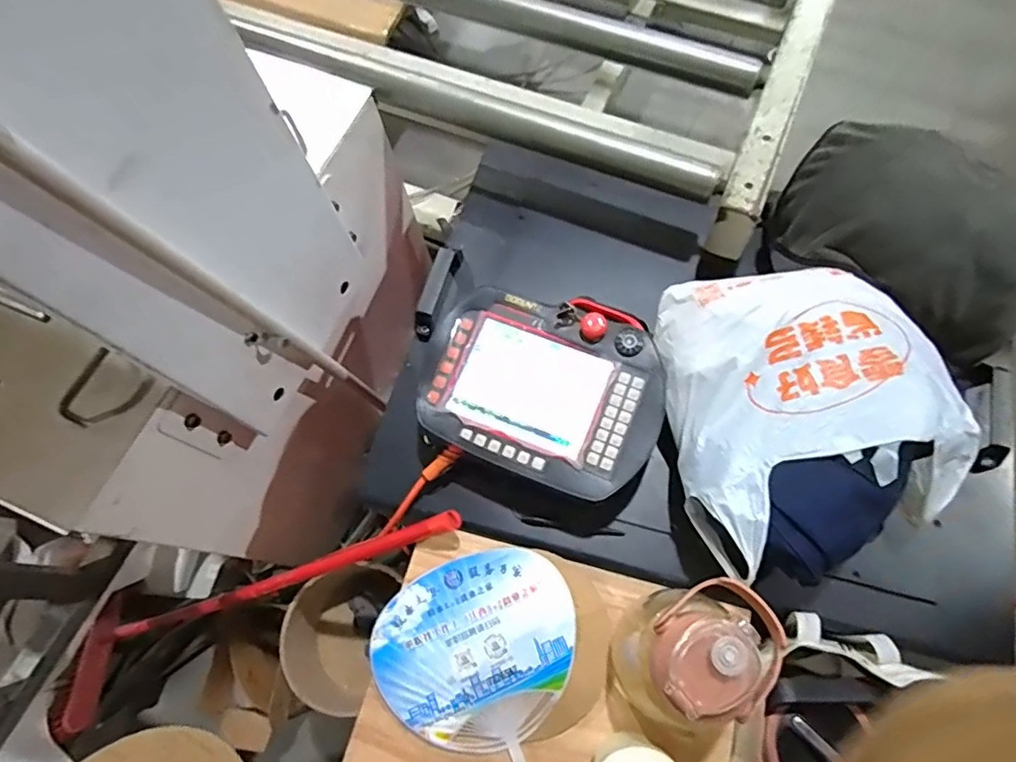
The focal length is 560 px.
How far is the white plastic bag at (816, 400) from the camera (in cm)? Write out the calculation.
Opposite edges: (668, 424), (979, 427)
Physical size ≈ 33.5 cm
Apparent size = √((979 - 668)² + (427 - 424)²) = 311 px
Distance from the camera = focal length × physical size / apparent size = 560 × 33.5 / 311 = 60.3 cm
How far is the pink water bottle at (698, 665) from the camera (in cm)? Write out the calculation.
Opposite edges: (610, 646), (786, 646)
Physical size ≈ 16.6 cm
Apparent size = 786 - 610 = 176 px
Distance from the camera = focal length × physical size / apparent size = 560 × 16.6 / 176 = 52.8 cm
